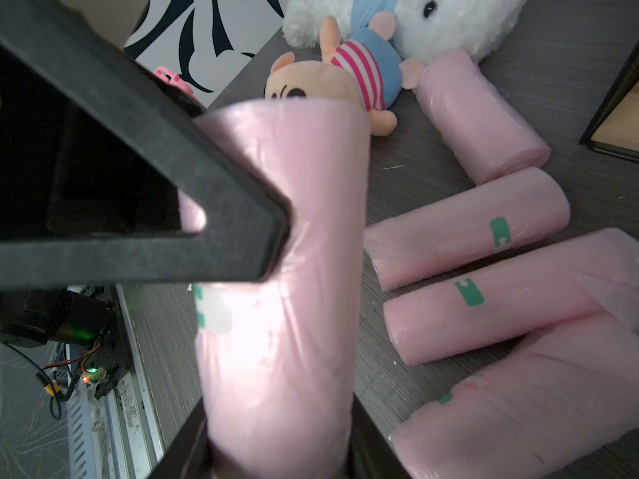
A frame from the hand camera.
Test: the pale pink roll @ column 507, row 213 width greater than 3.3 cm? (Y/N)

Y

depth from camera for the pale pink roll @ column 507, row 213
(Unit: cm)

18.7

